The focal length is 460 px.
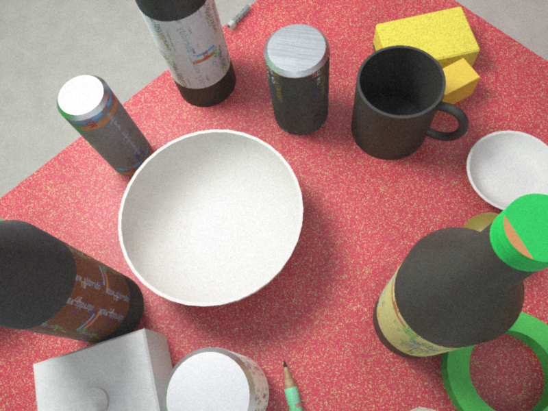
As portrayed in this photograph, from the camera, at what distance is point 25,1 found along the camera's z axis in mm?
1623

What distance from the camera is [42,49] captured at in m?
1.536

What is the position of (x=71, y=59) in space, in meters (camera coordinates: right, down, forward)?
(-0.664, -0.477, 1.508)

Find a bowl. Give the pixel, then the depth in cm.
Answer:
(508, 167), 51.5 cm

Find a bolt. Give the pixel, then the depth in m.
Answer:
(236, 20), 0.623 m

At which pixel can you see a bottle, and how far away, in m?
[464, 283], 0.250 m

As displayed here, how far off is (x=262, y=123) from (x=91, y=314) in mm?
297

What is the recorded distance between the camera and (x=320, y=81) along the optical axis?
1.544 feet

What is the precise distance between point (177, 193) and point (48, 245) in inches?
7.96

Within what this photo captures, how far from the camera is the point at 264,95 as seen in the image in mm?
585

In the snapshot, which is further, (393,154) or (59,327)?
(393,154)

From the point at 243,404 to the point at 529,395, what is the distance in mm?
279

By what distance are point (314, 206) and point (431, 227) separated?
0.131 meters

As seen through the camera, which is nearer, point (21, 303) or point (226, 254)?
point (21, 303)

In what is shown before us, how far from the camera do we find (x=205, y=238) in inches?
20.43

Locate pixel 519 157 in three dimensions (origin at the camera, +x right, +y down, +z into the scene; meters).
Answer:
(0.276, -0.054, 0.518)

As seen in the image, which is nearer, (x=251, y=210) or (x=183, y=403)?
(x=183, y=403)

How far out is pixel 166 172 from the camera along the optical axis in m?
0.509

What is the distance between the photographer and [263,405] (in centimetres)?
41.6

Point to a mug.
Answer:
(400, 94)

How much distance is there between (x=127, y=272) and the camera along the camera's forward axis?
517 mm
